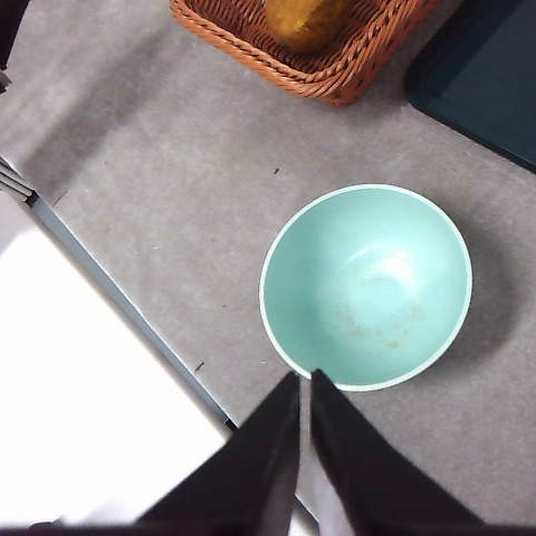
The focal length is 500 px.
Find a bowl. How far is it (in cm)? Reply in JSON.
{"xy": [366, 281], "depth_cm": 33.5}
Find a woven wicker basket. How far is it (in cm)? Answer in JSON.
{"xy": [334, 75], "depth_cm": 32.4}
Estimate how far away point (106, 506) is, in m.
0.343
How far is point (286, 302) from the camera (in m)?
0.316
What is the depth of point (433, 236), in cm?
29.0
